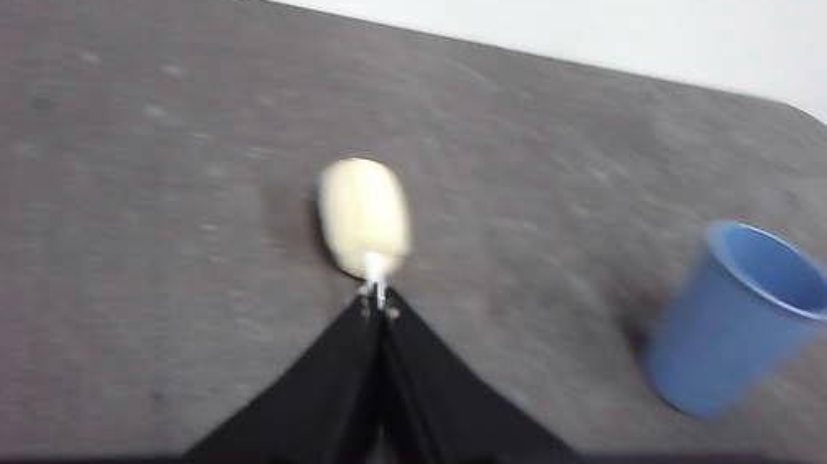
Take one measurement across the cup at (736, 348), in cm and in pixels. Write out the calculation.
Physical span: about 12.1 cm
Edge pixels: (702, 415), (790, 243)
Apparent span = sqrt((790 - 702)^2 + (415 - 243)^2) = 193 px
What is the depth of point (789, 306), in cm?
41.1
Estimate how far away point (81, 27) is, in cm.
62.0
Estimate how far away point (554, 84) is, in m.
0.87
